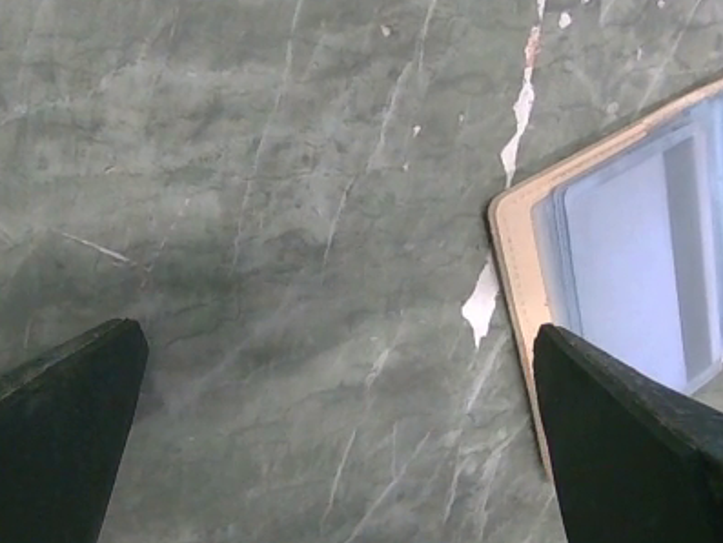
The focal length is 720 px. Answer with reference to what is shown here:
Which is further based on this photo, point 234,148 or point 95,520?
point 234,148

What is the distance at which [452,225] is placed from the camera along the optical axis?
7.47 inches

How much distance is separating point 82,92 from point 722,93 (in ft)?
0.60

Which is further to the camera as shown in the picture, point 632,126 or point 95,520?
point 632,126

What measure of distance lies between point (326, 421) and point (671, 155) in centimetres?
12.4

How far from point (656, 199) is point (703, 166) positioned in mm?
21

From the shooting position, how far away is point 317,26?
0.16 metres

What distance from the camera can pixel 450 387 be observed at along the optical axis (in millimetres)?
206

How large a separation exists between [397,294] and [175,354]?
0.06m

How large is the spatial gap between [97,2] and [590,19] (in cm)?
12.7

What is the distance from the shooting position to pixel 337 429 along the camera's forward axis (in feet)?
0.63

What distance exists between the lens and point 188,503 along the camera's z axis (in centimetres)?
17.8

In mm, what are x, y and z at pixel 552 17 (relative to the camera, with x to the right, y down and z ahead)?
(50, -67, 185)

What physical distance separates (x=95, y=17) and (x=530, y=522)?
0.20 metres

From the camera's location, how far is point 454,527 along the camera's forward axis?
22.4cm

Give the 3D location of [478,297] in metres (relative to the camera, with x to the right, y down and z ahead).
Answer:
(0.033, 0.007, 0.201)

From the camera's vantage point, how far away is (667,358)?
0.23 metres

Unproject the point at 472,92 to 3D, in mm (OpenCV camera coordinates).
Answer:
(28, -46, 181)

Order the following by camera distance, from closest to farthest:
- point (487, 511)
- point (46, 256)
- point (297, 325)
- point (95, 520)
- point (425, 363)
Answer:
point (95, 520)
point (46, 256)
point (297, 325)
point (425, 363)
point (487, 511)

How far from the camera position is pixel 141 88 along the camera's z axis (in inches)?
5.67

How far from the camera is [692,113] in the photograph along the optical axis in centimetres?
21.1

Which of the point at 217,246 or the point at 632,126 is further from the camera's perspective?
the point at 632,126

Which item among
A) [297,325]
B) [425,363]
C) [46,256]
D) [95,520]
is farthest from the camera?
[425,363]
